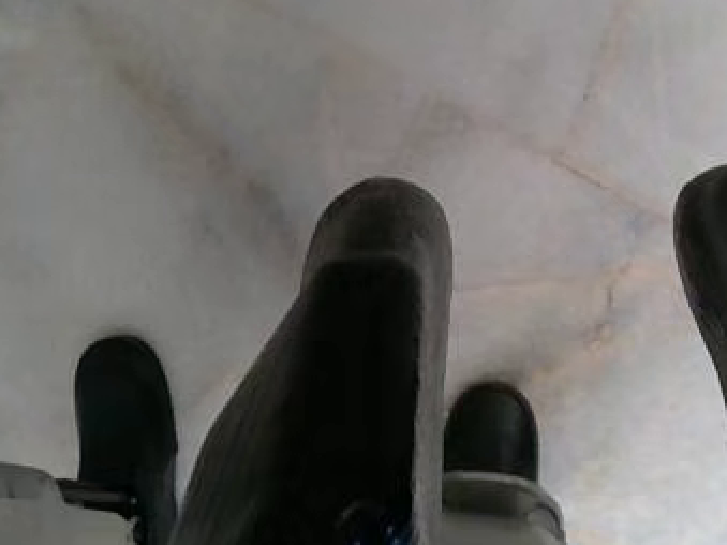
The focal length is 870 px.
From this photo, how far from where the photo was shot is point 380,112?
66.0 centimetres

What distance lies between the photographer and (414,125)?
2.150 ft

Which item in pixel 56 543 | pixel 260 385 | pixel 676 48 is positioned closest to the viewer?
pixel 260 385

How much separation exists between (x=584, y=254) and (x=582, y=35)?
16.5 centimetres

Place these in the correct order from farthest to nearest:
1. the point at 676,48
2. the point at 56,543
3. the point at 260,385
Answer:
the point at 676,48
the point at 56,543
the point at 260,385

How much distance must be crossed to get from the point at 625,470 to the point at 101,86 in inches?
19.43

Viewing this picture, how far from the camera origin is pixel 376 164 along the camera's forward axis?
66.1 centimetres

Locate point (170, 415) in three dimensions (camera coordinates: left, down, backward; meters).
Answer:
(0.142, 0.105, -0.687)

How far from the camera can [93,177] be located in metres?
0.701

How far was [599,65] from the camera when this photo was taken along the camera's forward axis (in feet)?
2.065

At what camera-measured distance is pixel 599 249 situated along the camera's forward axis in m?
0.631

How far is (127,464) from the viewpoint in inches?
25.43

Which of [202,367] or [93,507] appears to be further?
[202,367]

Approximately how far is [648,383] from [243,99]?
372 millimetres

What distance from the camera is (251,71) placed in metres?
0.677

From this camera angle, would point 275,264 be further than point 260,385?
Yes

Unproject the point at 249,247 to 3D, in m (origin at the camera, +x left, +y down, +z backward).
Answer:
(0.085, -0.020, -0.680)

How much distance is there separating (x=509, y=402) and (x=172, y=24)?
15.29 inches

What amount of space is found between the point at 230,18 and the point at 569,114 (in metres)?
0.274

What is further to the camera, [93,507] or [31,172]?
[31,172]

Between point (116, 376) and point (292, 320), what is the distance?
630 millimetres

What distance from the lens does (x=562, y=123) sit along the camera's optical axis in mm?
635

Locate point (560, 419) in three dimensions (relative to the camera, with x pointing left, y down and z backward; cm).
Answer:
(-14.5, 10.7, -63.8)
